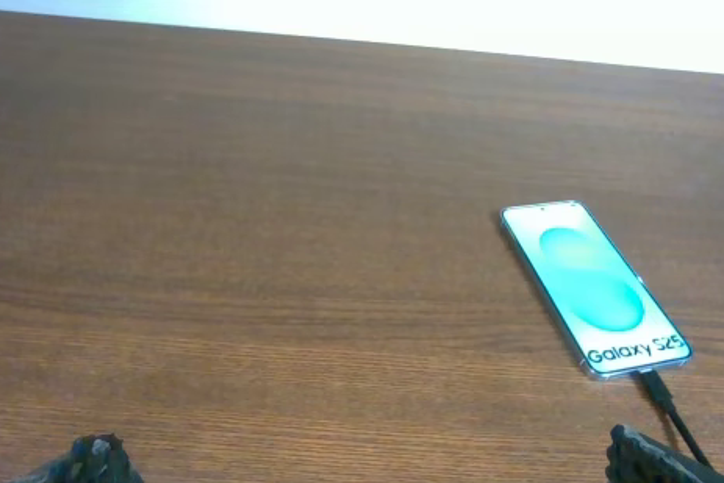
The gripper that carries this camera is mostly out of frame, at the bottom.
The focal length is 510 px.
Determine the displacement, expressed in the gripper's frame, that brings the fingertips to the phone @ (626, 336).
6.1 in right, then 3.7 in down, then 7.6 in forward
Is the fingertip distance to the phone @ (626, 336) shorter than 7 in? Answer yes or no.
no
